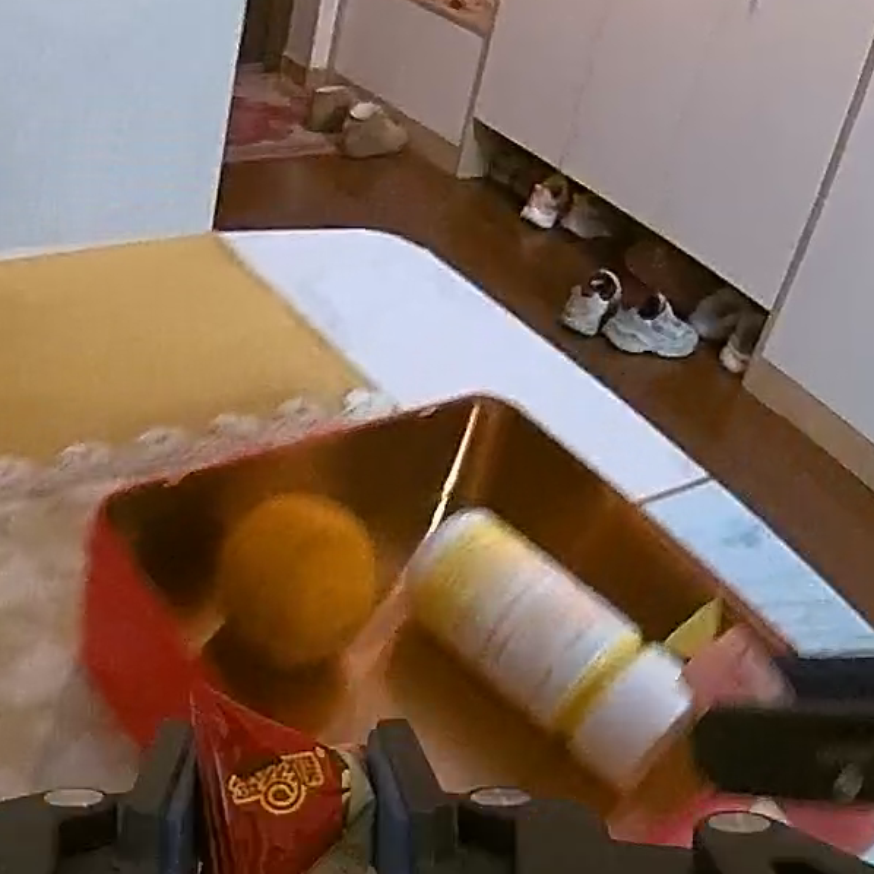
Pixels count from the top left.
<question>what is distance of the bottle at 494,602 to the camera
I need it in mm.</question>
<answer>351 mm</answer>
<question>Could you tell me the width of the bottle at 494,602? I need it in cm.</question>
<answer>4.6 cm</answer>
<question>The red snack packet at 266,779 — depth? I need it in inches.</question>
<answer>5.1 in</answer>
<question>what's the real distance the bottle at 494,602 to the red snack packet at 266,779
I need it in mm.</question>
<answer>231 mm</answer>
